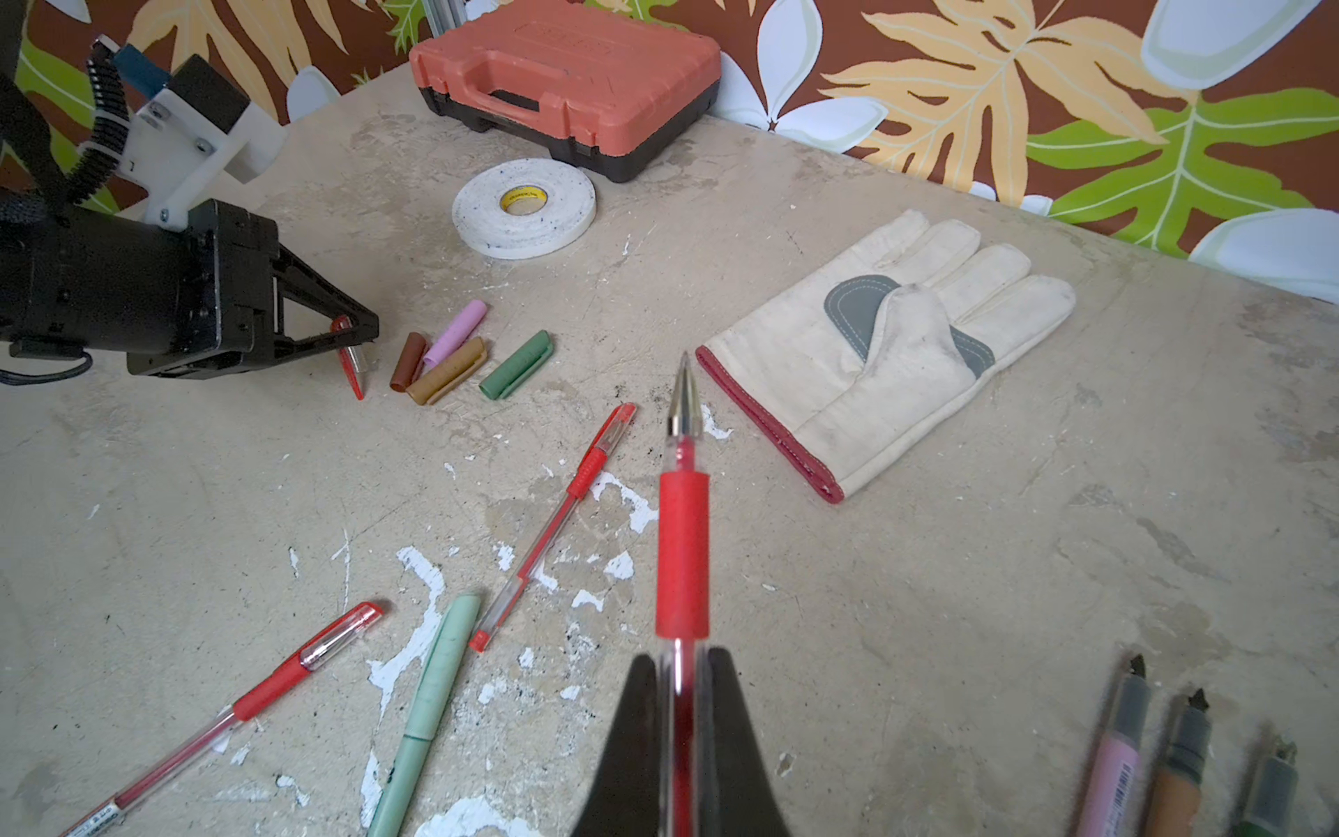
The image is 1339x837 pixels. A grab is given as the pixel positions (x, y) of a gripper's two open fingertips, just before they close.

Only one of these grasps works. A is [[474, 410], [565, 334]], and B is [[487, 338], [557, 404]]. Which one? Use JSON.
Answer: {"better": "A", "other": "slips"}

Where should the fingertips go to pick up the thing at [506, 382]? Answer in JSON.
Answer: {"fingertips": [[470, 407], [566, 335]]}

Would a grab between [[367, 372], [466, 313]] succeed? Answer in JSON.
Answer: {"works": false, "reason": "finger_hits_object"}

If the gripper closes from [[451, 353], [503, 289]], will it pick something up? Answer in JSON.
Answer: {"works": false, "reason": "finger_hits_object"}

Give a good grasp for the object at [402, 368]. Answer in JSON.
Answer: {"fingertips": [[379, 379], [503, 350]]}

